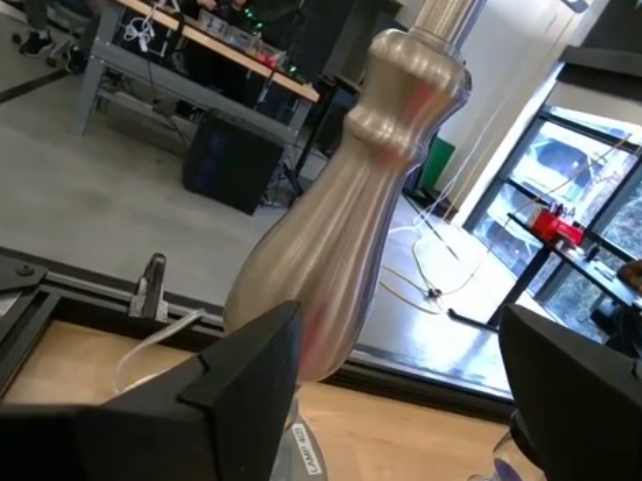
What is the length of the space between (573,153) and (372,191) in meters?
4.94

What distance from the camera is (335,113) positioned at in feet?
10.94

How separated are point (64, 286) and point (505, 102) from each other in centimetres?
535.1

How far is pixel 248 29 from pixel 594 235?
3.43 m

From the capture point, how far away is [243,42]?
261.4 cm

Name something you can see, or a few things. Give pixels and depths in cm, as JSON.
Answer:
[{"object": "lamp stem", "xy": [355, 211], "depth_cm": 16.4}]

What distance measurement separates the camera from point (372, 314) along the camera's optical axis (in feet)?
7.97

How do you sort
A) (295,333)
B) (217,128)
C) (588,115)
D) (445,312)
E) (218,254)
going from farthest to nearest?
1. (588,115)
2. (445,312)
3. (217,128)
4. (218,254)
5. (295,333)

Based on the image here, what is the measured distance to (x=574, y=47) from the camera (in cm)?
443.1

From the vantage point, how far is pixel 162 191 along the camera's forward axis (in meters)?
2.53

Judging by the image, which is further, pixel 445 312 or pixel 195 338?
pixel 445 312

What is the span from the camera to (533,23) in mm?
4518

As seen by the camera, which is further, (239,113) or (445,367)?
(239,113)

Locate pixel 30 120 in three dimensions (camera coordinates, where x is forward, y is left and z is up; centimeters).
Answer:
(254.6, 158.5, 65.7)

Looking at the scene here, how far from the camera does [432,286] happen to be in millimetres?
3186

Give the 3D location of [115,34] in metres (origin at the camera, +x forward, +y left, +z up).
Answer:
(2.488, 1.112, 1.117)

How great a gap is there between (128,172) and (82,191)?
42.3 cm

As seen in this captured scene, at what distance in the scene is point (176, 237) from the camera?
217.3cm
